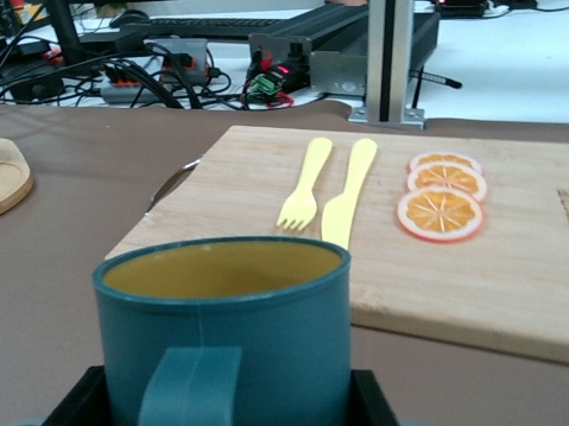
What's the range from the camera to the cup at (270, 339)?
I'd say 11.0cm.

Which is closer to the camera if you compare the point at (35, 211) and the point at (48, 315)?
That would be the point at (48, 315).

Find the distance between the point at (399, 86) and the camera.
Its depth is about 47.9cm.

